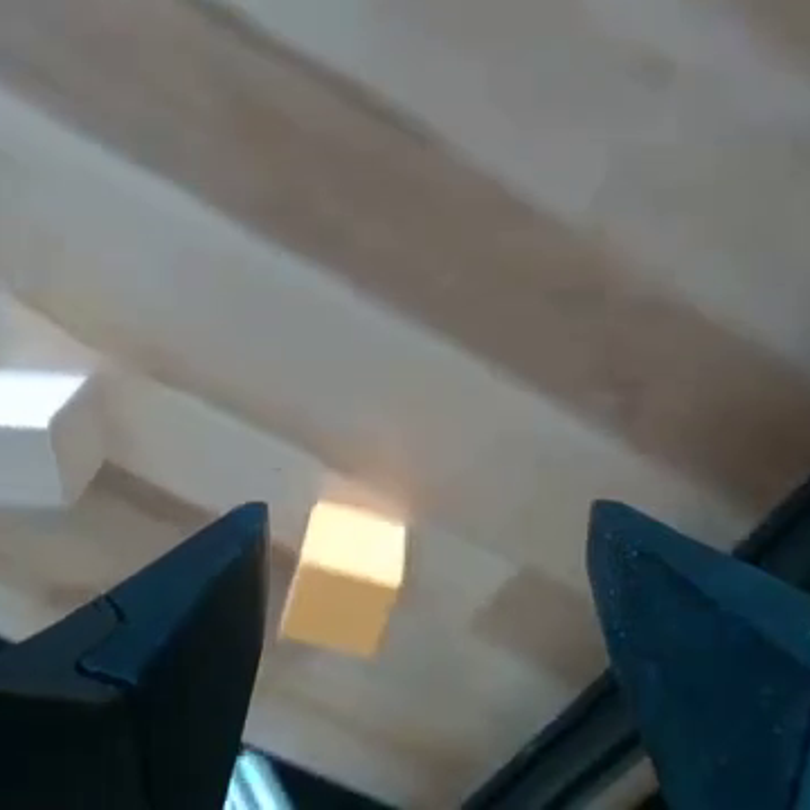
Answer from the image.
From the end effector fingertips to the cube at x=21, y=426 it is 13 cm.
